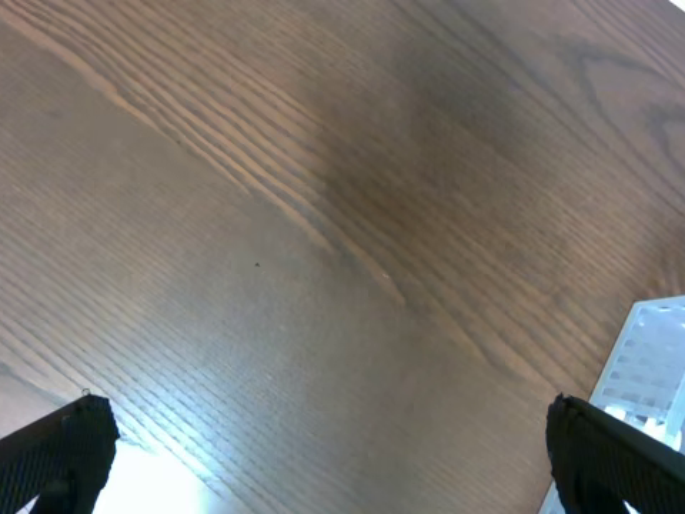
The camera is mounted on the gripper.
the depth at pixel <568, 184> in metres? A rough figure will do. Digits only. 0.38
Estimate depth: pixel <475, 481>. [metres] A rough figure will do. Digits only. 0.34
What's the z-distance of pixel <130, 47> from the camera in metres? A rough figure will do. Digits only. 0.34
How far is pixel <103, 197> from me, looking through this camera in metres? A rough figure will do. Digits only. 0.32
